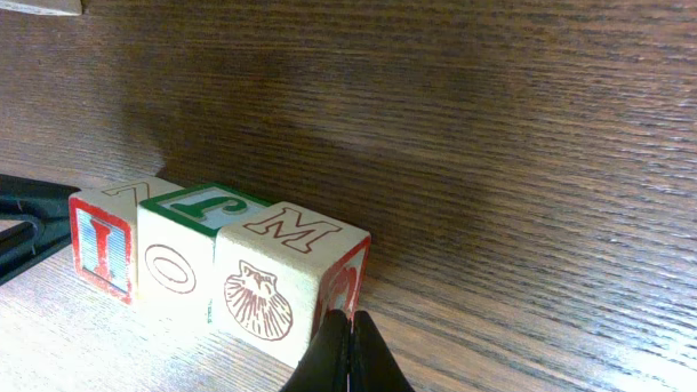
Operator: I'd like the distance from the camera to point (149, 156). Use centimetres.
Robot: around 14.1 centimetres
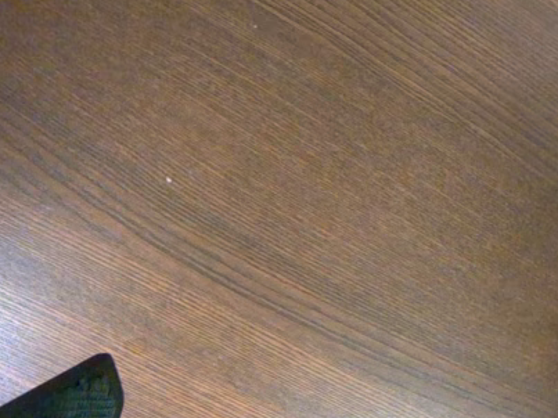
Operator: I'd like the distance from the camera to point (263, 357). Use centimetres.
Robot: around 28.5 centimetres
